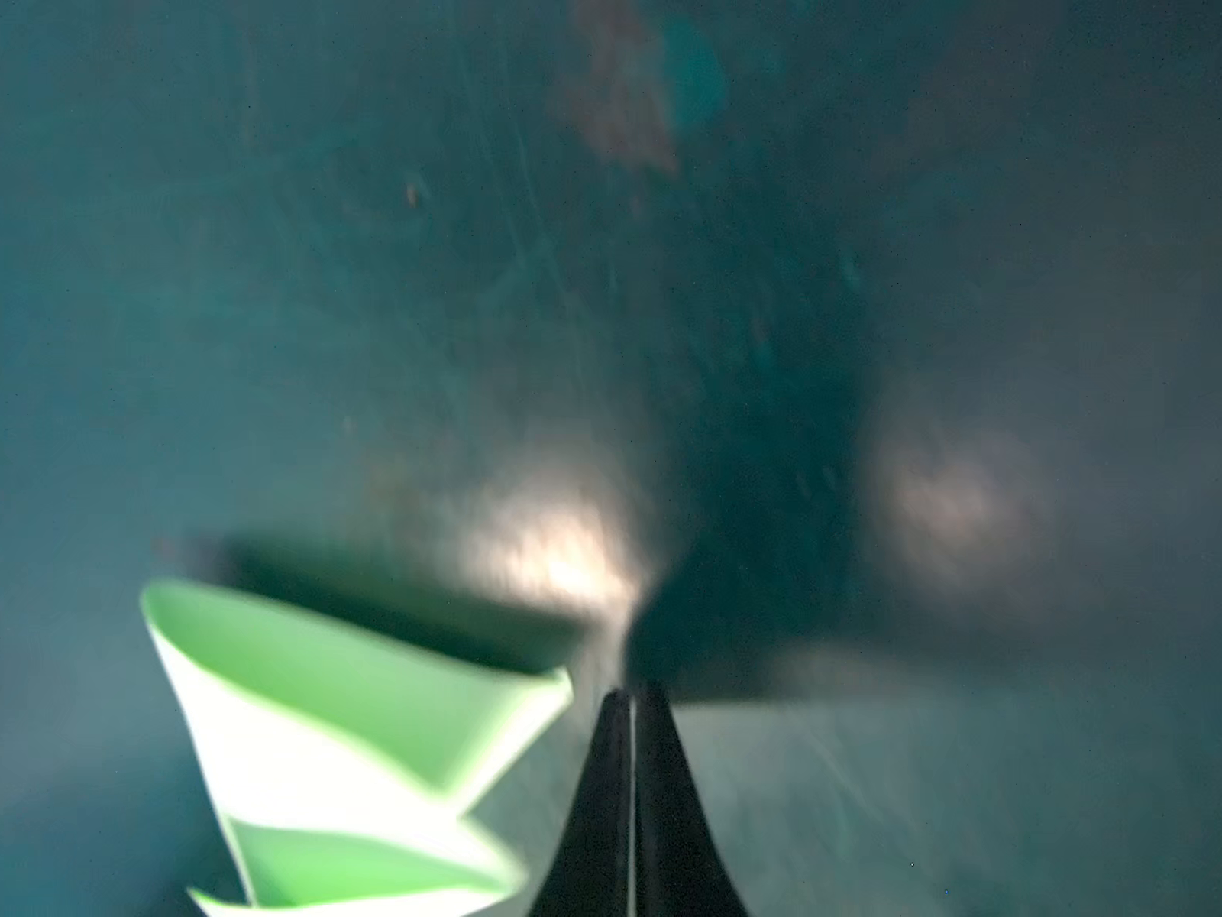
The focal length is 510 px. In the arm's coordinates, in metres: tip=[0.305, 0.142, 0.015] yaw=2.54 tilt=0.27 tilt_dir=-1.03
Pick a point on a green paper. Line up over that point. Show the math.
Green paper: pixel (317, 740)
Where the gripper would land: (621, 689)
Error right in the image ~ -0.057 m
Error up in the image ~ -0.007 m
Image right, in the arm's axes = (cos(yaw), sin(yaw)) = (cos(2.54), sin(2.54)) = (-0.824, 0.566)
Image up, in the arm's axes = (-sin(yaw), cos(yaw)) = (-0.566, -0.824)
Move = error right * image right + error up * image up = -0.057 * (-0.824, 0.566) + (-0.007) * (-0.566, -0.824) = (0.051, -0.026) m
Target = tip + move = (0.305, 0.142) + (0.051, -0.026) = (0.356, 0.116) m
Length of the move = sqrt(0.051**2 + (-0.026)**2) = 0.057 m
Lined up to begin with (within 0.02 m)? 0.057 >= 0.02, so no
